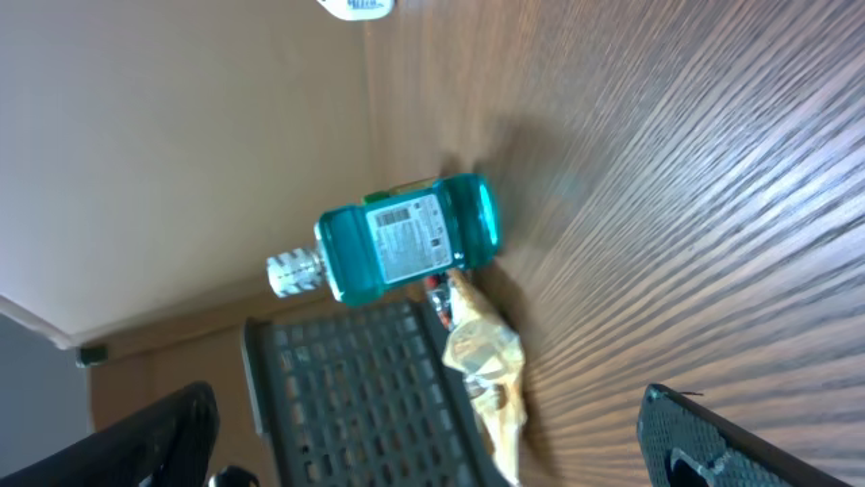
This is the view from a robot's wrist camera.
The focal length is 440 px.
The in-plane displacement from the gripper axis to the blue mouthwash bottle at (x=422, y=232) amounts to 0.2in left and 2.4in down.
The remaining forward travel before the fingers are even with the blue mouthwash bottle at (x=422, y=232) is 9.3in.
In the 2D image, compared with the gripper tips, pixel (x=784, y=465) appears lower.
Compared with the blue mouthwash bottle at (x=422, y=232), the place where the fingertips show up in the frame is lower.
